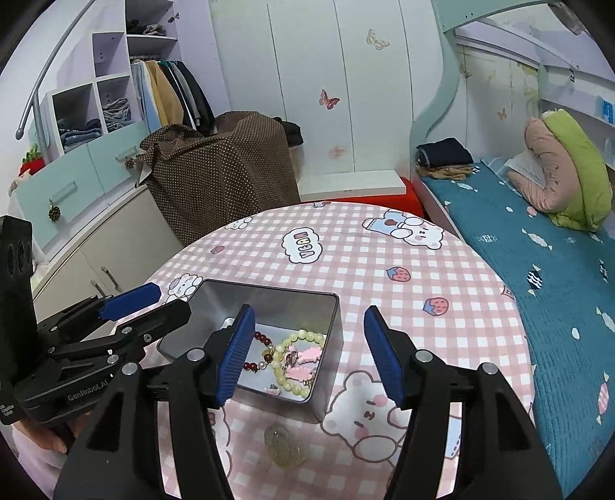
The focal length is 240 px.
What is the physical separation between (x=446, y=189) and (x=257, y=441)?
1.242m

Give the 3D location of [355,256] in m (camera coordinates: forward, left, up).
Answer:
(0.325, -0.067, -0.009)

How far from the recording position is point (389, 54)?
0.966m

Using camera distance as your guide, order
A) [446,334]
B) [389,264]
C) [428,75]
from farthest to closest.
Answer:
[428,75] > [389,264] > [446,334]

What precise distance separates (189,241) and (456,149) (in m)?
1.490

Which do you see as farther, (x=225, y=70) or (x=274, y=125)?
(x=225, y=70)

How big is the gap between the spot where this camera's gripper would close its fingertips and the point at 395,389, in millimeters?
71

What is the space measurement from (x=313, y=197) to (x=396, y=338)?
1.286 metres

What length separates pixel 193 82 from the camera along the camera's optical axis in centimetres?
101.2

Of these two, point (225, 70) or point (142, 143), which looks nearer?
point (142, 143)

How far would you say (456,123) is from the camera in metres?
1.131

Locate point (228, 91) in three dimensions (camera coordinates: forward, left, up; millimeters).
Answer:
(1203, 503, 1011)

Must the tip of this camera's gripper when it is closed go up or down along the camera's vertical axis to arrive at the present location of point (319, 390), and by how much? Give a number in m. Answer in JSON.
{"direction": "down", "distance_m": 0.057}

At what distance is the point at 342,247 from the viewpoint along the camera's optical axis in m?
0.346

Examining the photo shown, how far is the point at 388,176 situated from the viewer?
1.340 meters

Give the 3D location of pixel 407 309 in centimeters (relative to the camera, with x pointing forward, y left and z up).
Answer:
(23.9, -11.0, -6.5)

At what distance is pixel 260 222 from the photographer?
45.4cm

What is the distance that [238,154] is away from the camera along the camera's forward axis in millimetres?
748

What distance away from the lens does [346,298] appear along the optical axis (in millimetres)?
269

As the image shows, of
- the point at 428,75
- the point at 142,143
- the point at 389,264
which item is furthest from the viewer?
the point at 428,75

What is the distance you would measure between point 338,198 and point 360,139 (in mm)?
430

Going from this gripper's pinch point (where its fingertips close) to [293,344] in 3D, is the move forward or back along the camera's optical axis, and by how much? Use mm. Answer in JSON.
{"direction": "forward", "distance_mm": 98}

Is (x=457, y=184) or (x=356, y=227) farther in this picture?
(x=457, y=184)

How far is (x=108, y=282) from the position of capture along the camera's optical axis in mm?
614

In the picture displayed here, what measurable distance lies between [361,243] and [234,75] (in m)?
1.441

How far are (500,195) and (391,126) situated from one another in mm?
761

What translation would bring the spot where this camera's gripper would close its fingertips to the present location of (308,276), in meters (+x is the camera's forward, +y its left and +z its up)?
(0.180, 0.000, 0.002)
